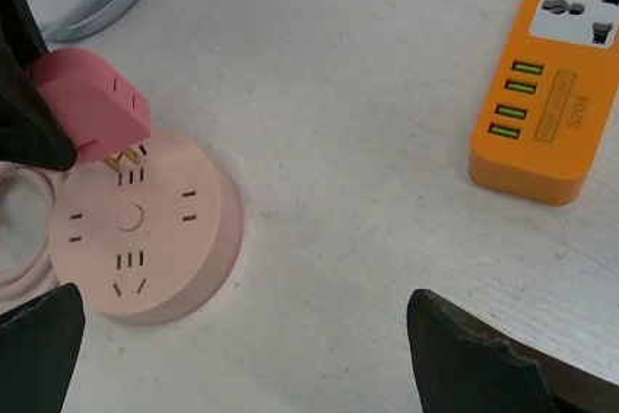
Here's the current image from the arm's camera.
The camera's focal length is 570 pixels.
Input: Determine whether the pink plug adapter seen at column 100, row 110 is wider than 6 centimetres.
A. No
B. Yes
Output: A. No
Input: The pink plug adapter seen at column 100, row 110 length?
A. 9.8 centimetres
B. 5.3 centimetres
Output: B. 5.3 centimetres
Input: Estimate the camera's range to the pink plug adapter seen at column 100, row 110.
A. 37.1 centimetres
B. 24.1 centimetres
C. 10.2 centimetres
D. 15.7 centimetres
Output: B. 24.1 centimetres
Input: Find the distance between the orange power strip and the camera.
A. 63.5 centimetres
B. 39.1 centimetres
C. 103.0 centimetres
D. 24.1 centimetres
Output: D. 24.1 centimetres
